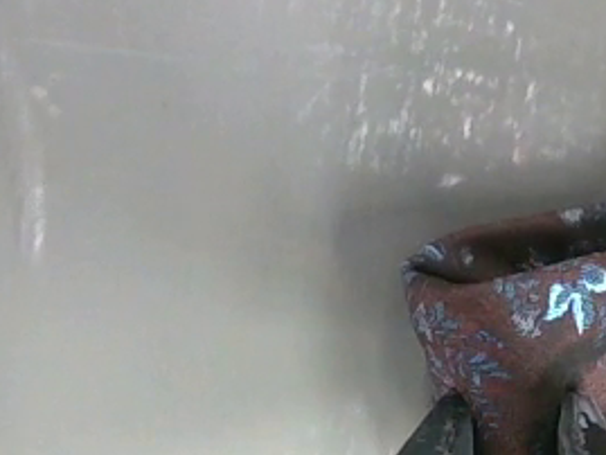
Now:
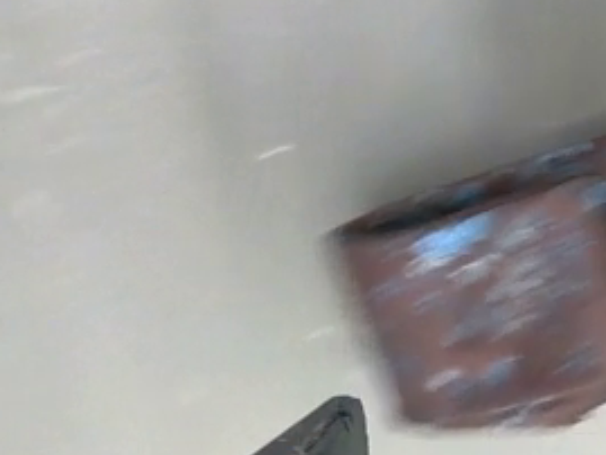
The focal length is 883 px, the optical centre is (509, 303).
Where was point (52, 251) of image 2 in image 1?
[33, 290]
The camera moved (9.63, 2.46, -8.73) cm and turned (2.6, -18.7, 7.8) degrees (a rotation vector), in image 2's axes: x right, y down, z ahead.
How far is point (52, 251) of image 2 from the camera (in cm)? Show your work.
Match in image 1: (33, 290)
Lens distortion: small
Corrected for the turn = (33, 290) rotated by (-2.6, 18.7, -7.8) degrees = (363, 369)
Parallax in x = 363 - 52 = 311 px
Pixels from centre = 363 - 509 = -146 px
Depth = (focal length · move right - pixels from centre · move ahead) / parallax = (883 · 9.63 - (-146) · (-8.73)) / 311 = (8503.29 - 1274.58) / 311 = 7228.71 / 311 = 23.2 cm
